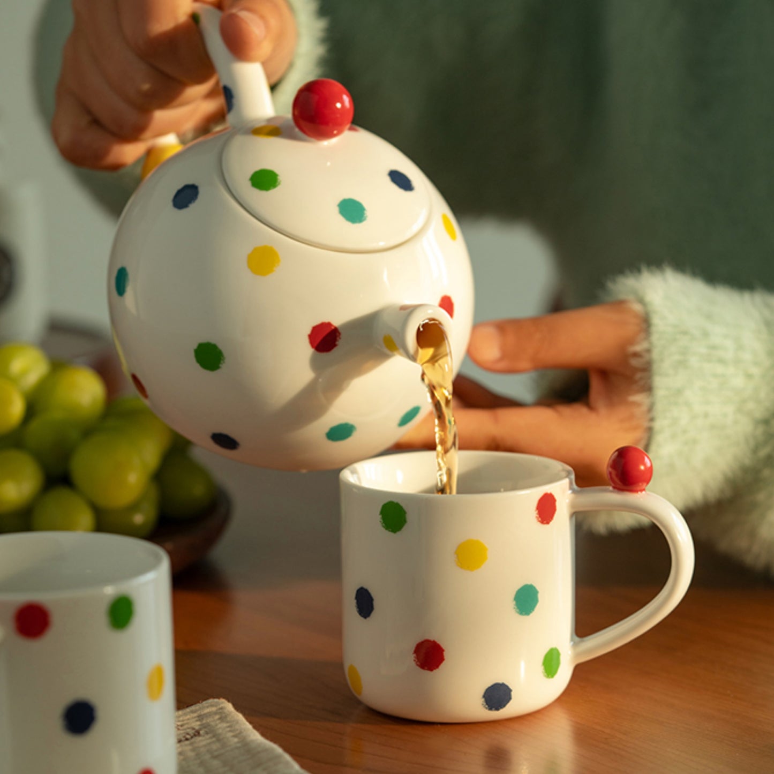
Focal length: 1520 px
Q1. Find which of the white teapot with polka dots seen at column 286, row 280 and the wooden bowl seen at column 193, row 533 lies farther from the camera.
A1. The wooden bowl is further away.

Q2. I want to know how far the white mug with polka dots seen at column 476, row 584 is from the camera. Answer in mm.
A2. Estimated at 488 millimeters.

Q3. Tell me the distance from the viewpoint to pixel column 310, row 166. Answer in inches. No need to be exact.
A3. 20 inches, roughly.

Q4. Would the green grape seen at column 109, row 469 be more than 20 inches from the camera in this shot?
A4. yes

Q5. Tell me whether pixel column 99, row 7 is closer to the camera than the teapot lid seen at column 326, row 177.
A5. no

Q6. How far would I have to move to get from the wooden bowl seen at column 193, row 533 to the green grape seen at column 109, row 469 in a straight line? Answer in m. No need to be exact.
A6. Just about 0.05 meters.

